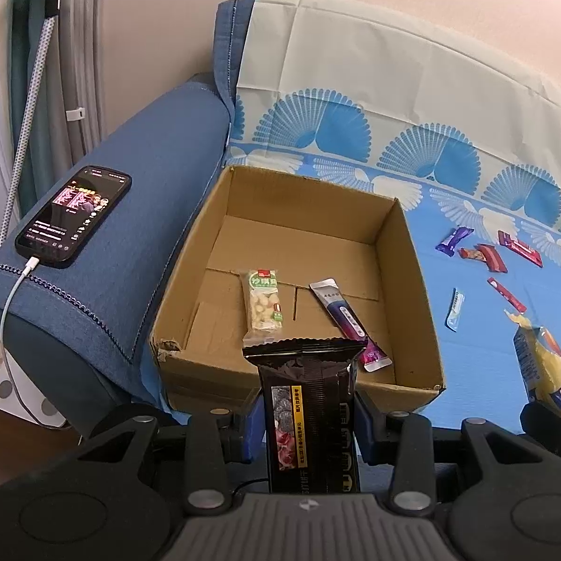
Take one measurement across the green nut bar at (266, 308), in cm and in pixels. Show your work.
Real size ≈ 4.4 cm
Endpoints: (245, 308), (280, 308)
Apparent size = 280 - 245 = 35 px
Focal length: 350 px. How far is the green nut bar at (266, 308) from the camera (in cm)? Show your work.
Depth = focal length · real size / apparent size = 350 · 4.4 / 35 = 44.0 cm
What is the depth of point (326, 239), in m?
0.592
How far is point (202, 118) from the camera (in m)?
0.583
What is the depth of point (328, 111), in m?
0.702
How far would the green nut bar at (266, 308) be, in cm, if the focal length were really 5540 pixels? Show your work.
Depth = focal length · real size / apparent size = 5540 · 4.4 / 35 = 696.5 cm
